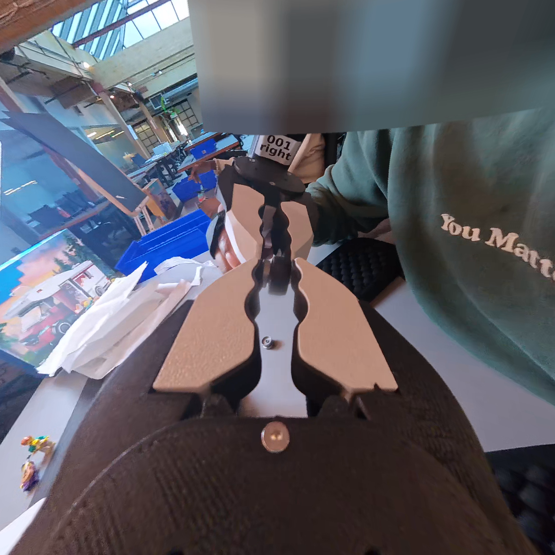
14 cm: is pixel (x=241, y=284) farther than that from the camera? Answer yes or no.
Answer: no
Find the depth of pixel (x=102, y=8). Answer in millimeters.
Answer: around 4293 mm
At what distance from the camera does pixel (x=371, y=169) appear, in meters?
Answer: around 0.312 m
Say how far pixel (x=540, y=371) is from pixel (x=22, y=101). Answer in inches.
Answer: around 294.2 in
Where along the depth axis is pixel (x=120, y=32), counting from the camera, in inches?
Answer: around 194.5 in
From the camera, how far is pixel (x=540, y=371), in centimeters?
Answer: around 19.6 cm
